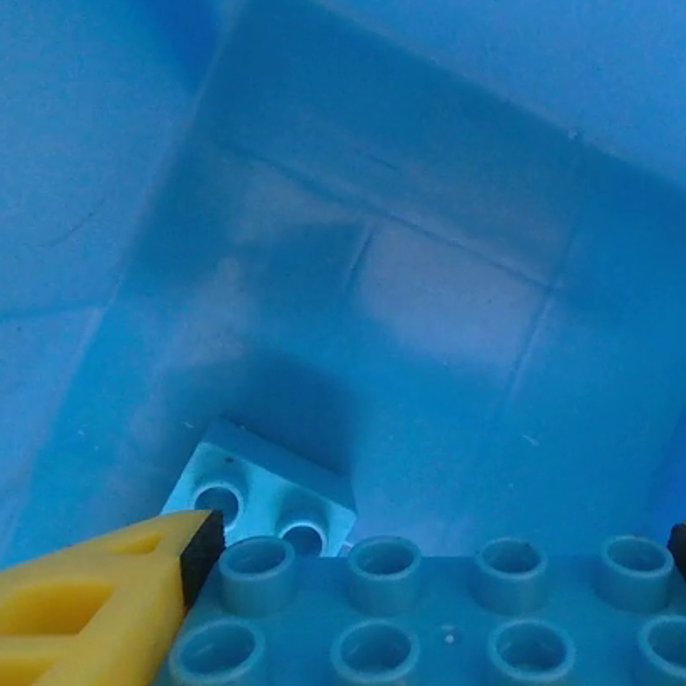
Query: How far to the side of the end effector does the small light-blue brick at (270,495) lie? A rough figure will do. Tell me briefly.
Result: Around 0.03 m left.
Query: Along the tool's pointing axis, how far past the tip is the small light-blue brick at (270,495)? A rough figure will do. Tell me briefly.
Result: 0.03 m more.
